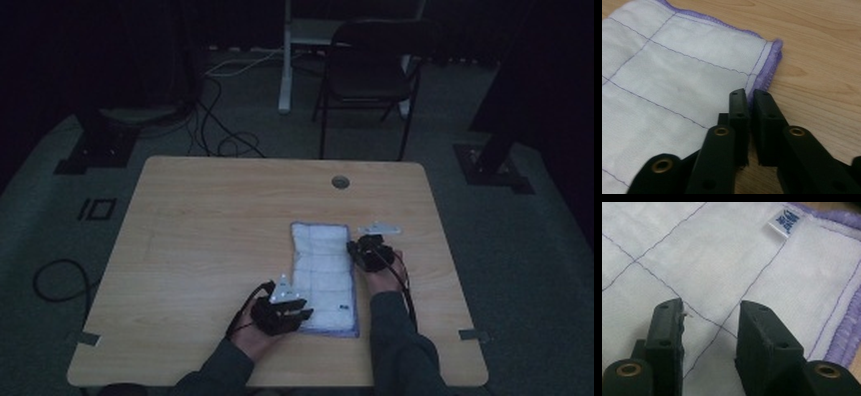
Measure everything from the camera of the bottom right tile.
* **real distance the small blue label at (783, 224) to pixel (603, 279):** 0.103 m.
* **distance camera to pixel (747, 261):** 0.144 m.
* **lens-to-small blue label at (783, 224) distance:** 0.164 m.
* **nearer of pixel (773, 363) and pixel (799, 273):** Pixel (773, 363).
